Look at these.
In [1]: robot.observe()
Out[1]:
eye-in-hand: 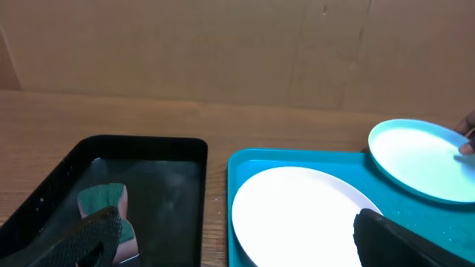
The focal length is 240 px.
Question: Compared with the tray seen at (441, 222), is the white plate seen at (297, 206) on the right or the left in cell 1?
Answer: left

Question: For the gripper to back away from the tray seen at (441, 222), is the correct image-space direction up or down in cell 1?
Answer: up

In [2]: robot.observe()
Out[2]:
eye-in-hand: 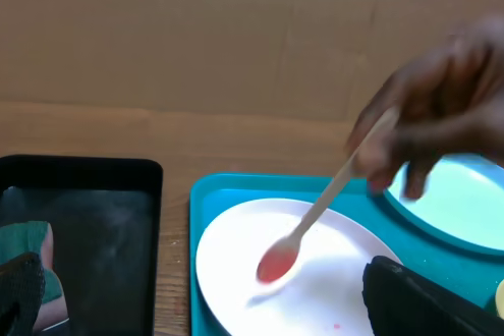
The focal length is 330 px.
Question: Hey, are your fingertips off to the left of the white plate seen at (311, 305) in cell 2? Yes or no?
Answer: Yes

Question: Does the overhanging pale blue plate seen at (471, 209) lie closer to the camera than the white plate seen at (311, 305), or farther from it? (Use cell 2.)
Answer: farther

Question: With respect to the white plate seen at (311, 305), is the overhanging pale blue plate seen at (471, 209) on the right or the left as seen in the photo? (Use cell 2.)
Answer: right

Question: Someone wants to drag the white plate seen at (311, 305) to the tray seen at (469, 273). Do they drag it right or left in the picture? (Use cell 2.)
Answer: right

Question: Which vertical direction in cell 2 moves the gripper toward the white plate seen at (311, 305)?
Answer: down

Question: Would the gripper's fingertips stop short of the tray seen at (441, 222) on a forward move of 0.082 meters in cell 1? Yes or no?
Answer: Yes

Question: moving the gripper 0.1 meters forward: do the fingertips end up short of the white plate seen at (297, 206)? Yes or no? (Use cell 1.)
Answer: Yes

